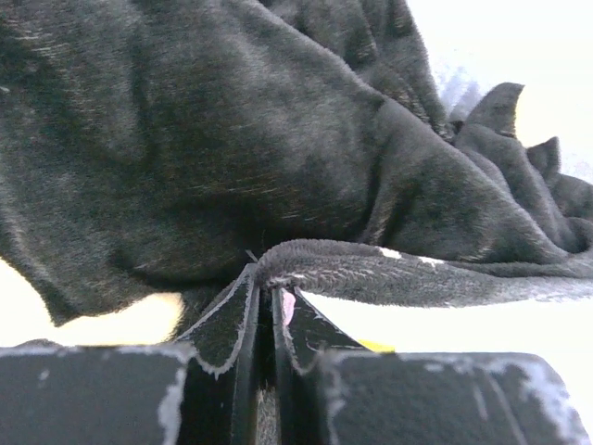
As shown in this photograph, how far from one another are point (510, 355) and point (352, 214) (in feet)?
0.647

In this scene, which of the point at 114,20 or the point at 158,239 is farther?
the point at 158,239

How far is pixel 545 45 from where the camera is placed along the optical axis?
37.2 cm

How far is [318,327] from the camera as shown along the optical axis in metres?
0.088

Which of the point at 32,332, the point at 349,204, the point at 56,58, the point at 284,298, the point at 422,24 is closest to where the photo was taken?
the point at 284,298

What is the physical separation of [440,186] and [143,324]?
17.1 cm

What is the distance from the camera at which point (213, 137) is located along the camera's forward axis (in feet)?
0.620

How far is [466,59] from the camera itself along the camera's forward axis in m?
0.324

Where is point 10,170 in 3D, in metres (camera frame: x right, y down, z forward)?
(-0.118, -0.022, 0.157)

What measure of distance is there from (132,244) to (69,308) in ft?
0.136

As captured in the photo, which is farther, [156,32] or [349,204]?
[349,204]

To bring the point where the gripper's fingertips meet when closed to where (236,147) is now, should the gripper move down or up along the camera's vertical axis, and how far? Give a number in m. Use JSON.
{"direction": "up", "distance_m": 0.055}

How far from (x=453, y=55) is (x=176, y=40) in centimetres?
23.1

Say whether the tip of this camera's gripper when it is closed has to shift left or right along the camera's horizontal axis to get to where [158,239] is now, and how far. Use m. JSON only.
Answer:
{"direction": "left", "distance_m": 0.057}

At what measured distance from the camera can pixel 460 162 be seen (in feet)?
0.723

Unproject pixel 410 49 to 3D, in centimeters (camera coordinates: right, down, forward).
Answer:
(7.5, -11.4, 26.8)

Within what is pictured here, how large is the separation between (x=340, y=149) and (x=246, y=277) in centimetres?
12.3

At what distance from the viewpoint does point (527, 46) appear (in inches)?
14.18

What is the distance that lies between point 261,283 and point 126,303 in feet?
0.344

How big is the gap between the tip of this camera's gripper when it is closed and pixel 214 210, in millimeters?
69

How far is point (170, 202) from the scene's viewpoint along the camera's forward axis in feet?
0.641

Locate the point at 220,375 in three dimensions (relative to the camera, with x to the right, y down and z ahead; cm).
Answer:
(-0.8, 1.6, 4.1)

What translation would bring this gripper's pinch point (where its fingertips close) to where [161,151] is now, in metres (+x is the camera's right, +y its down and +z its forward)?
(-0.052, -0.052, 0.036)

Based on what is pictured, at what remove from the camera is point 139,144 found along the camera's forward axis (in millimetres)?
178

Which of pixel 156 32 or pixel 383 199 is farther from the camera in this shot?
pixel 383 199

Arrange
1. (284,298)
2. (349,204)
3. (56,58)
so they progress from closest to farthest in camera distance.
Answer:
(284,298), (56,58), (349,204)

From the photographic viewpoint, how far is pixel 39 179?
0.163 meters
